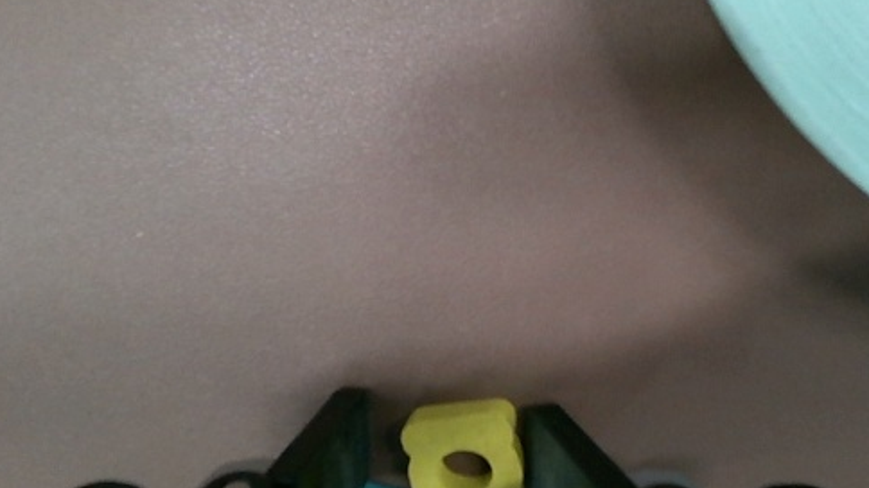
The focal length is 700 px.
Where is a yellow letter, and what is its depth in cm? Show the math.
Position in the image: (462, 427)
Edge pixels: (410, 470), (520, 458)
Size in the image = √((520 - 410)² + (470 - 458)²) = 111 px
True size ≈ 2.4 cm
Depth = focal length × true size / size in the image = 700 × 2.4 / 111 = 15.1 cm
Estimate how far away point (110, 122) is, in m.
0.15
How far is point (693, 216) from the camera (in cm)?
13.7
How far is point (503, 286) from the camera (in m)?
0.14
